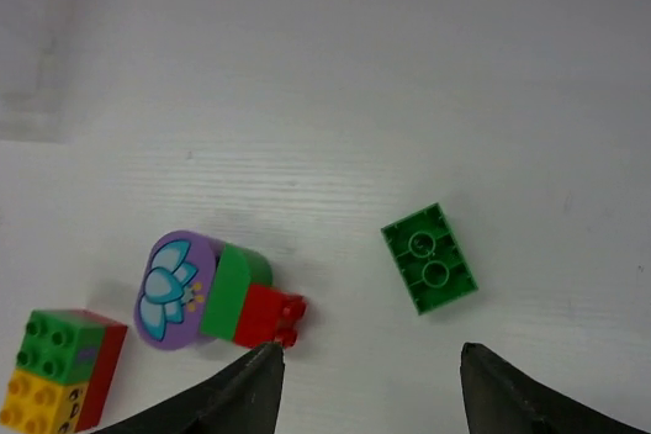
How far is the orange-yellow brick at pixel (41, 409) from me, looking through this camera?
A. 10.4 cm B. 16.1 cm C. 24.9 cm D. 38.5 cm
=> C
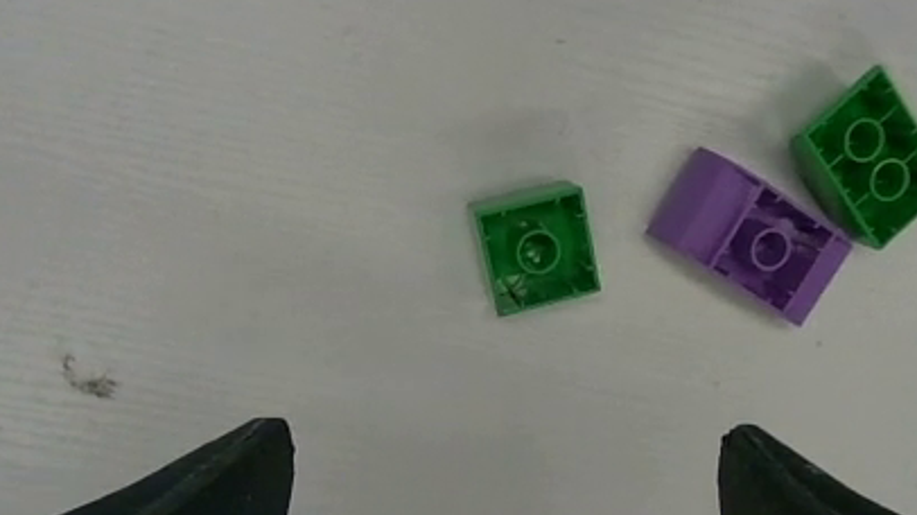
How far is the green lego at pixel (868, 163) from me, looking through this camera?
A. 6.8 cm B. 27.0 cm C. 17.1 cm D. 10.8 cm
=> B
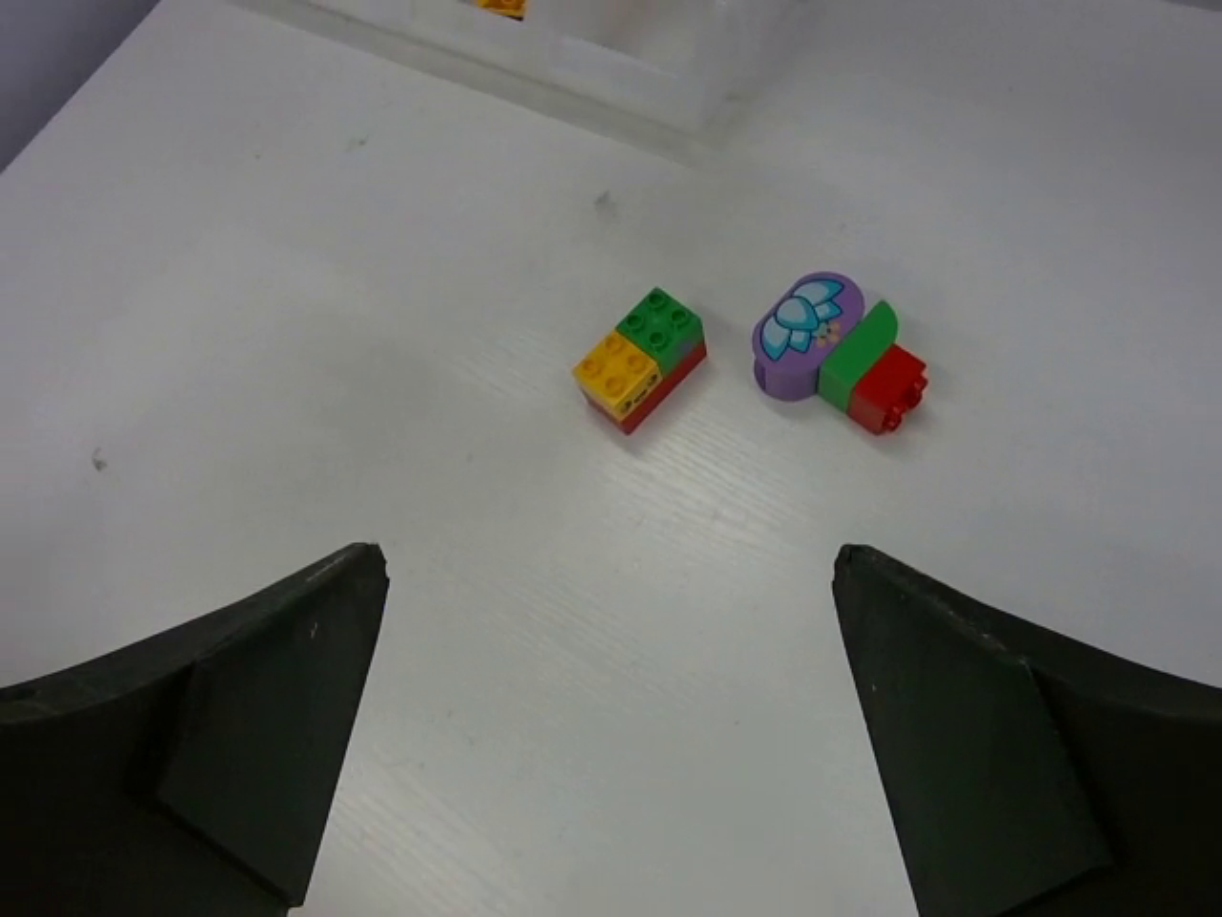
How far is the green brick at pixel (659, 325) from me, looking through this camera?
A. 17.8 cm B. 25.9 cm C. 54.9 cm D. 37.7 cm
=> D
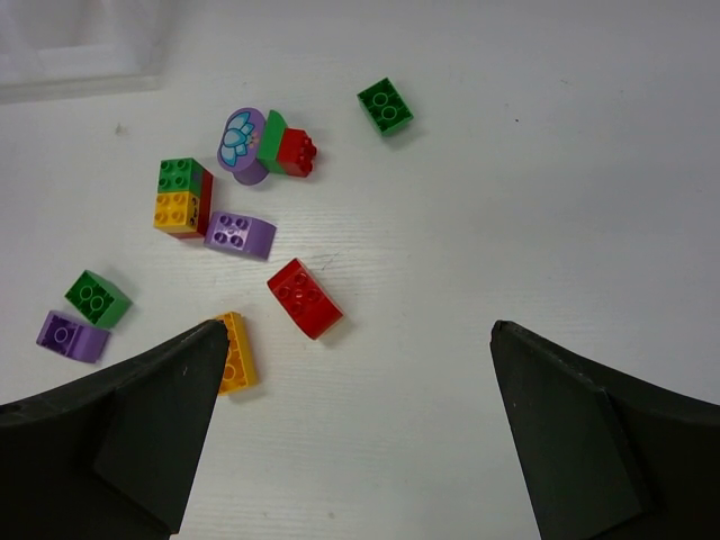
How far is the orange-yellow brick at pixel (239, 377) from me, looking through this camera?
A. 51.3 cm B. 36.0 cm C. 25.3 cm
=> B
